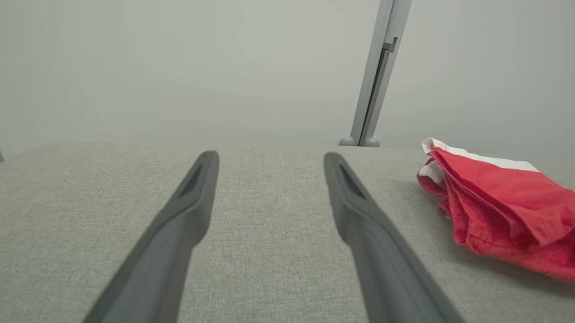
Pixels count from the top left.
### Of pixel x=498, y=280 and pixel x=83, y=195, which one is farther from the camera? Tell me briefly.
Pixel x=83, y=195, by depth.

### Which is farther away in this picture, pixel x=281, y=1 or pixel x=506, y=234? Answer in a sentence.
Pixel x=281, y=1 lies farther out.

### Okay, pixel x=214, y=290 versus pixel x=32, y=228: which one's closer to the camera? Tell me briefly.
Pixel x=214, y=290, I think.

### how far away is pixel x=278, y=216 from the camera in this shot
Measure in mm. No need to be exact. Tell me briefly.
About 277 mm from the camera.

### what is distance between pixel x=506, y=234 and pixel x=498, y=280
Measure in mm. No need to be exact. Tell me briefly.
Straight line: 41 mm.

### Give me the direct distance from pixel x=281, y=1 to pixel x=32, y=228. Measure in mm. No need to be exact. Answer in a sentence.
My estimate is 564 mm.

